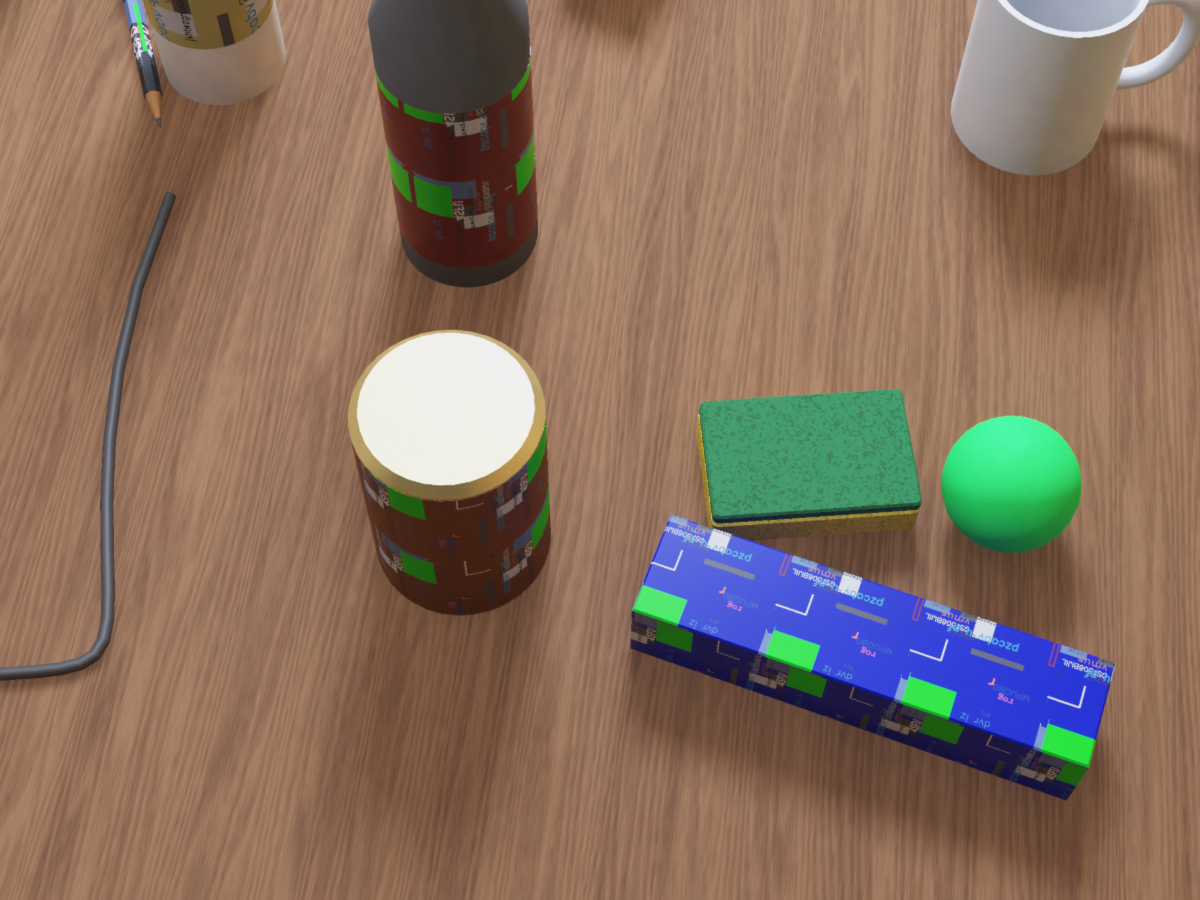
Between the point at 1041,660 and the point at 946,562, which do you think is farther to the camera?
the point at 946,562

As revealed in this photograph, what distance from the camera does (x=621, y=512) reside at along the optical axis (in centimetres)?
79.2

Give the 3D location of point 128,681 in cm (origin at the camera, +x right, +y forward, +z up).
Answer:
(-19.2, 75.3, -9.4)

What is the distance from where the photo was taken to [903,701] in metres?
0.71

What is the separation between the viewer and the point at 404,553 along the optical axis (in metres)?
0.72

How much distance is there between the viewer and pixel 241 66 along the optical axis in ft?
2.90

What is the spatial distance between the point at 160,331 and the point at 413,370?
0.627ft

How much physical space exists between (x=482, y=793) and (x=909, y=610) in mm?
183

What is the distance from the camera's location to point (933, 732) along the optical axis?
72.0cm

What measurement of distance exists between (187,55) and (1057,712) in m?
0.50

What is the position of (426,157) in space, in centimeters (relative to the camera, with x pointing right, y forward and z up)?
(-7.2, 77.0, 12.2)

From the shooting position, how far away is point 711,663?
0.74 m

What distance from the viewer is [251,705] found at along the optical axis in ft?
2.45

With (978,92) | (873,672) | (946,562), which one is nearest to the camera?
(873,672)

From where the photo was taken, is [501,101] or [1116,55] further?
[1116,55]

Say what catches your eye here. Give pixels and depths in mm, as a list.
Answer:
- box (872, 657): 717 mm
- sponge (808, 465): 775 mm

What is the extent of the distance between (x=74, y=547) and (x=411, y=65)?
25.0cm

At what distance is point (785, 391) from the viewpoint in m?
0.82
